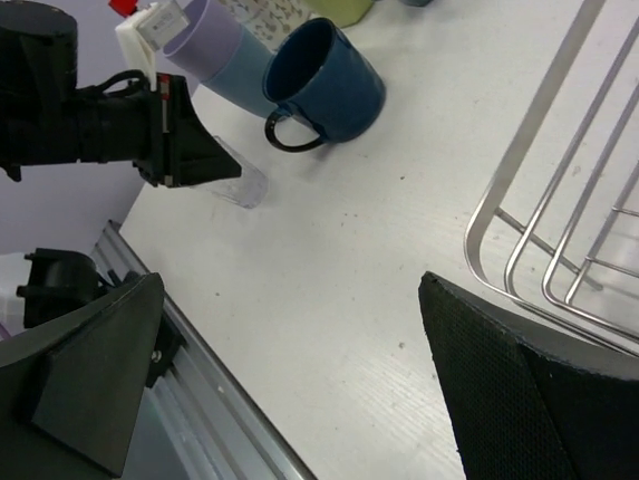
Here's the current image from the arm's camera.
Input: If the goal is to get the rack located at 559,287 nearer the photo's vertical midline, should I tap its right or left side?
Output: right
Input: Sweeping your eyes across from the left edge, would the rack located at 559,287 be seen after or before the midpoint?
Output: after
